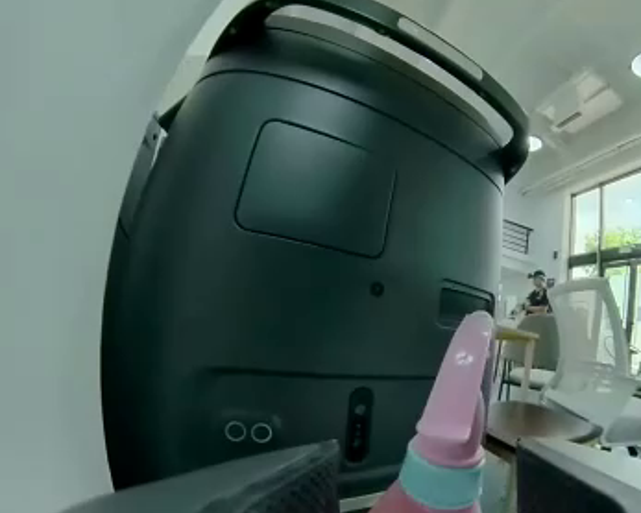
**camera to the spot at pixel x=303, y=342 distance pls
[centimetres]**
28.0 centimetres

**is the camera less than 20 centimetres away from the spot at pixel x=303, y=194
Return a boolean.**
False

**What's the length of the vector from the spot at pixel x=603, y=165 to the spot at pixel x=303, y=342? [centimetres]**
659.1 centimetres

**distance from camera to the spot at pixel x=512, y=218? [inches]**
220.4 inches

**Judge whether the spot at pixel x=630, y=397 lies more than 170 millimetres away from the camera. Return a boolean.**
True

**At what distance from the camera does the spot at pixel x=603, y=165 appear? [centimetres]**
362.2 centimetres

